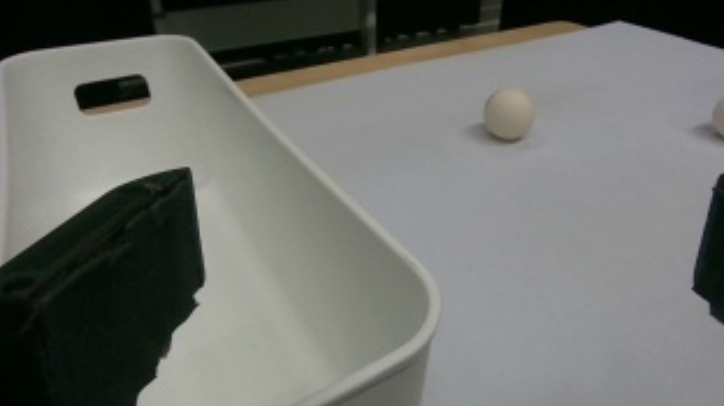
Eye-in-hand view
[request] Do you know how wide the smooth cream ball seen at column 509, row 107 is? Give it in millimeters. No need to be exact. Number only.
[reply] 38
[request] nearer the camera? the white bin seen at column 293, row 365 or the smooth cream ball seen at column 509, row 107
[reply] white bin
